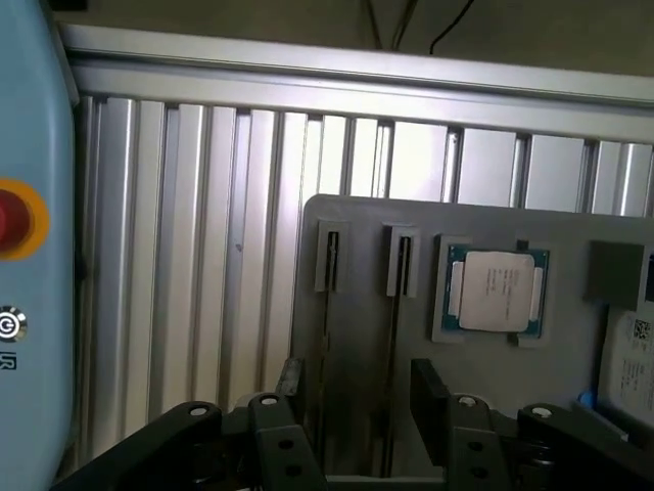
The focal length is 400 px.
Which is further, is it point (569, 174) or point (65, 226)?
point (569, 174)

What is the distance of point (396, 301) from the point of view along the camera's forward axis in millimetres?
217

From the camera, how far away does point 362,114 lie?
227 mm

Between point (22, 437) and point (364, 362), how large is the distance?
0.174 metres

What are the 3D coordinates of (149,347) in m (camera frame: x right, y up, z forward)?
(-0.103, -0.056, 0.233)

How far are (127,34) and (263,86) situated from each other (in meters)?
0.080

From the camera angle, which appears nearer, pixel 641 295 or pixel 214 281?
pixel 641 295

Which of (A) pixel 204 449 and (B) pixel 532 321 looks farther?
(B) pixel 532 321

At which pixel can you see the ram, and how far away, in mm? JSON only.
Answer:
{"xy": [391, 348], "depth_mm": 223}

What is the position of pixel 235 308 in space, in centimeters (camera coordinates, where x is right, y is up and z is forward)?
(-5.3, -3.4, 23.6)

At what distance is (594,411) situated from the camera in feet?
0.735

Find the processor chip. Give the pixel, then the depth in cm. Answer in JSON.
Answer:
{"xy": [493, 292], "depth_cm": 21.1}

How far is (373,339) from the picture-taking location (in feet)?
0.738

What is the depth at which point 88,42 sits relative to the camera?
221 mm

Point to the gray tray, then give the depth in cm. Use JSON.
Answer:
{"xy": [352, 220], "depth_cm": 22.1}

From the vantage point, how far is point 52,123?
0.607ft

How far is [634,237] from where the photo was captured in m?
0.224

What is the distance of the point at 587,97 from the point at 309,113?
0.527 feet

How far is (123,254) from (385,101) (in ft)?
0.570

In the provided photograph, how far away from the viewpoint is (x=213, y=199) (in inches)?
9.08
